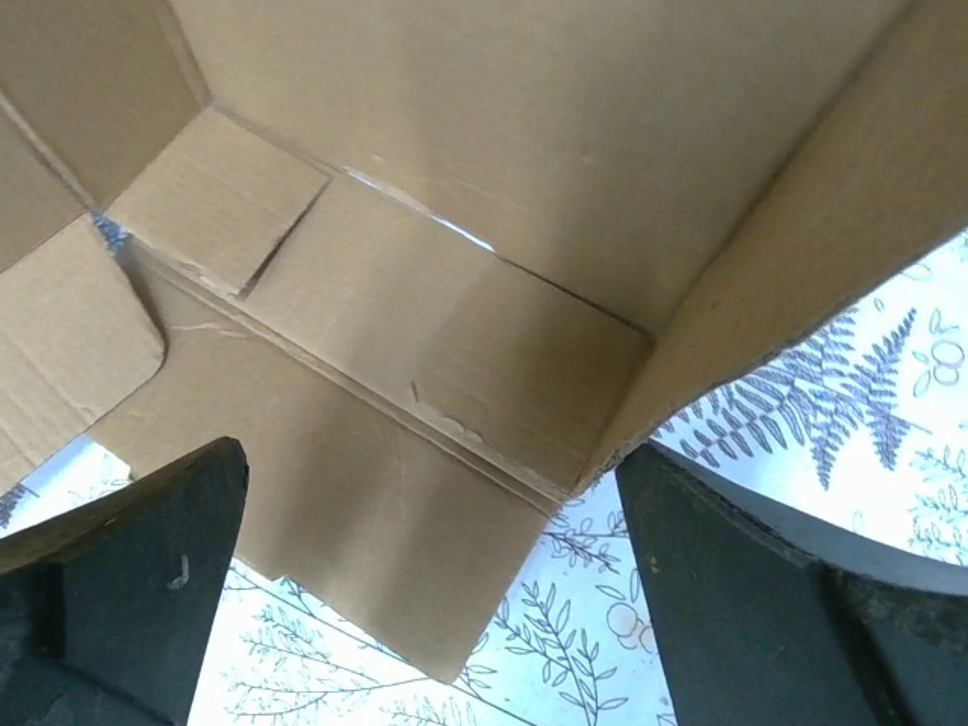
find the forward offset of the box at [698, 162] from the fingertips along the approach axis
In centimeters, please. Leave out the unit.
3.5
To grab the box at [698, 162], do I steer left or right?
right
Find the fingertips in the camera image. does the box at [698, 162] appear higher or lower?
higher
